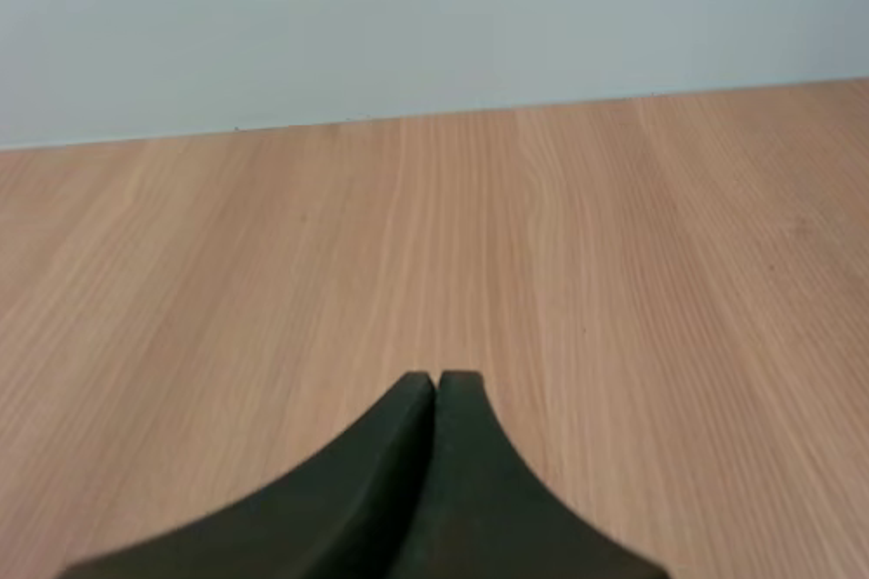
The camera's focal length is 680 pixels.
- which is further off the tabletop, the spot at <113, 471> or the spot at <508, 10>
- the spot at <508, 10>
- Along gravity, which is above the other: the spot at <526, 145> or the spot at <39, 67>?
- the spot at <39, 67>
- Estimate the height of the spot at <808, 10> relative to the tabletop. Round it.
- roughly 5 centimetres
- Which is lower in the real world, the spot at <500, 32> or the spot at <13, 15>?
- the spot at <500, 32>
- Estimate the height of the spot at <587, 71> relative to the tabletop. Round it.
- roughly 2 centimetres
